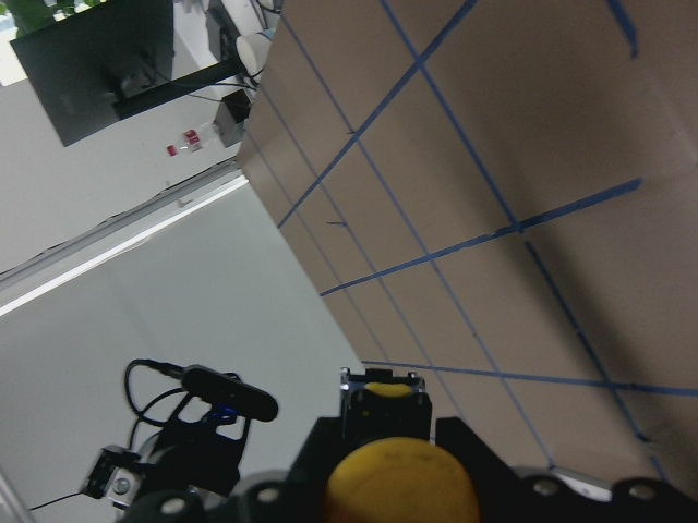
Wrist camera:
* **deeper object, the surface at x=413, y=487 vs the surface at x=112, y=277:** The surface at x=112, y=277
* **the surface at x=250, y=329 depth (from camera):** 266 centimeters
* **the surface at x=414, y=101 depth:** 67 centimeters
* **estimated depth of the surface at x=277, y=204:** 141 centimeters
* **the surface at x=67, y=414 distance to camera:** 235 centimeters
* **sensor-to-surface at x=295, y=482 distance:** 12 centimeters
* **measured distance the surface at x=67, y=414 to the surface at x=295, y=482:** 267 centimeters
